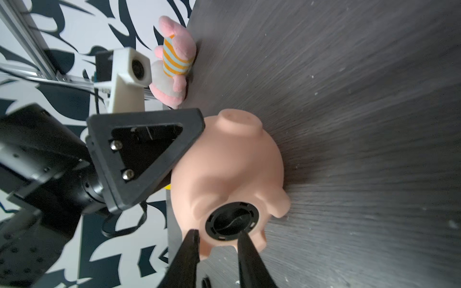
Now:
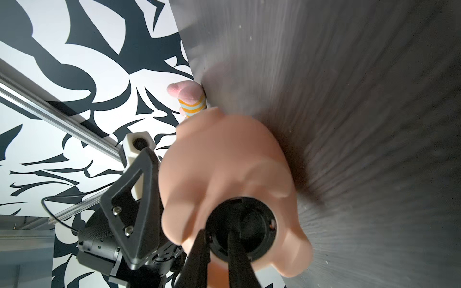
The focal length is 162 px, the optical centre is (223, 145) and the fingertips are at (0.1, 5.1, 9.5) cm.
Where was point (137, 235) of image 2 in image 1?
[141, 185]
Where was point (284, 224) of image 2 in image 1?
[259, 228]
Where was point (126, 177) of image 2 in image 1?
[150, 119]
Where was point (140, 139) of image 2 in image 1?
[138, 62]
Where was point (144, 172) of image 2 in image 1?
[183, 130]
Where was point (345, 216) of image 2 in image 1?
[299, 231]
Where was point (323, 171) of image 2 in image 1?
[305, 202]
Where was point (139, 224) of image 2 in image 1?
[148, 175]
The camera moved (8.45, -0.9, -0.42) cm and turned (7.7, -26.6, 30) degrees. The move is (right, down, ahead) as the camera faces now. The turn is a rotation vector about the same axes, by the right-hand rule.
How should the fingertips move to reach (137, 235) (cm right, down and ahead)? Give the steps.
In image 1: (141, 185)
Lens distortion: small
With the camera's turn undone = (141, 185) rotated by (-7.7, 26.6, -30) degrees = (252, 220)
Disparity in x = 252 - 137 = 115 px
Pixels from centre = 252 - 223 = 29 px
Depth = (focal length × move right - pixels from centre × move ahead) / disparity = (162 × 8.45 - 29 × (-0.42)) / 115 = (1368.9 - (-12.18)) / 115 = 1381.08 / 115 = 12.0 cm
Right of the camera ≈ -6.3 cm
Down from the camera ≈ 6.3 cm
From the fingertips = (right, down, depth) - fingertips = (-6.3, 6.3, 12.0) - (0.1, 5.1, 9.5) = (-6.4, 1.2, 2.5) cm
If I closed now, would that point be between the fingertips? no
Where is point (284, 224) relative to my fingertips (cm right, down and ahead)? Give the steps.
In image 1: (259, 228)
Lens distortion: small
With the camera's turn undone = (259, 228) rotated by (-7.7, 26.6, -30) degrees = (429, 225)
Disparity in x = 429 - 284 = 145 px
Pixels from centre = 429 - 223 = 206 px
Depth = (focal length × move right - pixels from centre × move ahead) / disparity = (162 × 8.45 - 206 × (-0.42)) / 145 = (1368.9 - (-86.52)) / 145 = 1455.42 / 145 = 10.0 cm
Right of the camera ≈ 3.9 cm
Down from the camera ≈ 4.6 cm
From the fingertips = (right, down, depth) - fingertips = (3.9, 4.6, 10.0) - (0.1, 5.1, 9.5) = (3.8, -0.5, 0.5) cm
If I closed now, would that point be between the fingertips? maybe
